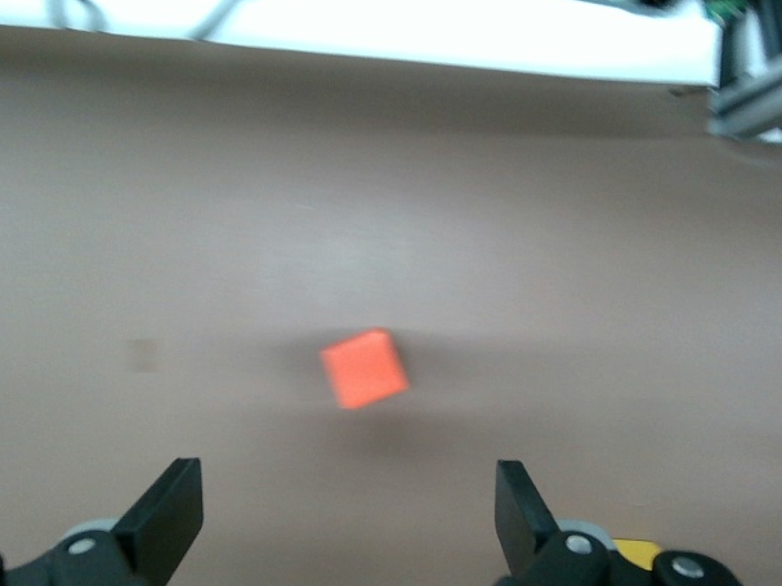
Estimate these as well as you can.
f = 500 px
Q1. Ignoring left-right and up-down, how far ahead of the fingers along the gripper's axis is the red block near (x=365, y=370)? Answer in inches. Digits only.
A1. 9.3

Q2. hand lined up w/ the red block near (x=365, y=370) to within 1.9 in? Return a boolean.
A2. true

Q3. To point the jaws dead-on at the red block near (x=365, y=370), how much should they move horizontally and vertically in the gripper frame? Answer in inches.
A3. left 0.1, down 1.1

